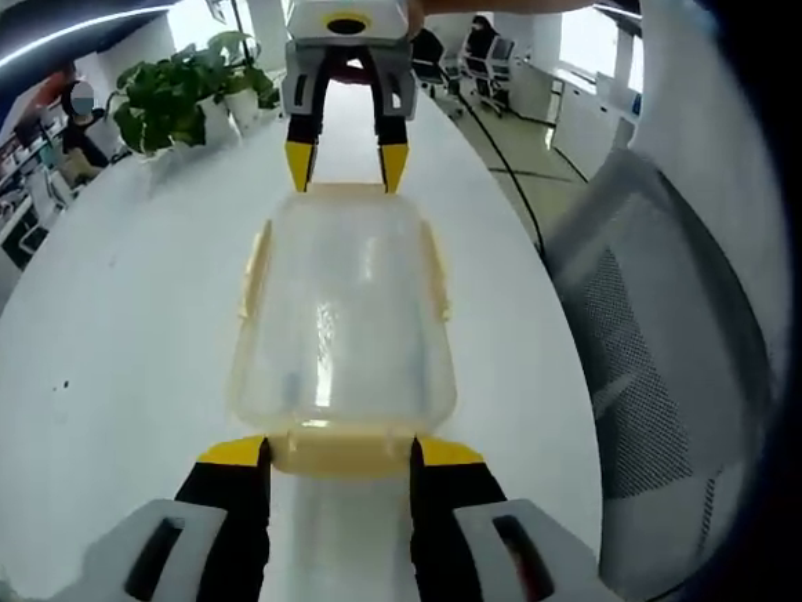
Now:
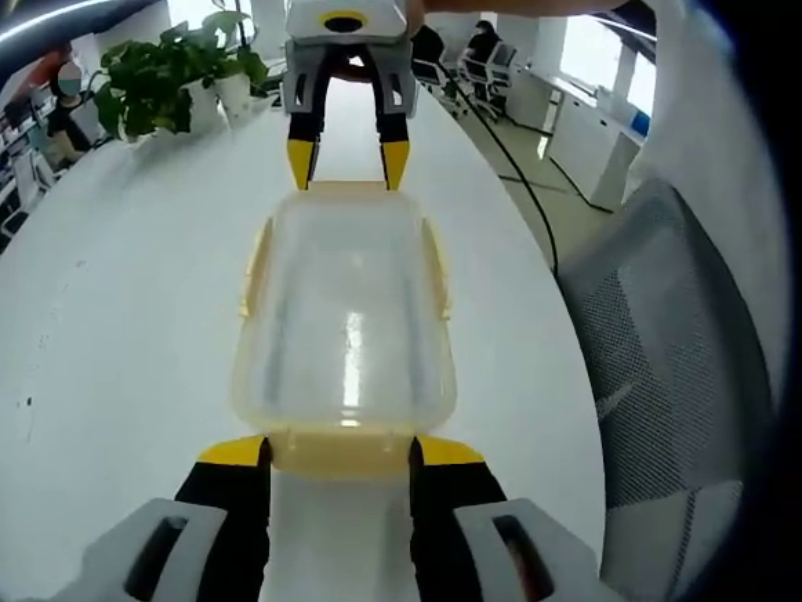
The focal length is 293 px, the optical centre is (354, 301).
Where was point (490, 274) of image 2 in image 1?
[475, 251]
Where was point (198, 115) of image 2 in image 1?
[211, 128]
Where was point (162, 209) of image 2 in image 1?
[185, 214]
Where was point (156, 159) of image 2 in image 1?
[172, 171]
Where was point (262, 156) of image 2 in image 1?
[273, 164]
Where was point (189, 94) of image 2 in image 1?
[202, 110]
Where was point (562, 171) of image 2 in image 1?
[568, 161]
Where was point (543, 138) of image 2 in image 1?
[548, 129]
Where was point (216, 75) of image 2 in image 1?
[225, 91]
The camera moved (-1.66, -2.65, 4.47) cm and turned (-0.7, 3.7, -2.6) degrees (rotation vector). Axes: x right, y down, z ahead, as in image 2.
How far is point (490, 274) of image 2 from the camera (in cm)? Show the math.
Same point in image 1: (475, 251)
Lens distortion: too large to triangulate
Depth by eye ≈ 26.4 cm
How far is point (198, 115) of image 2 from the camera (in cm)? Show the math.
Same point in image 1: (211, 128)
Lens distortion: too large to triangulate
Depth by eye ≈ 44.7 cm
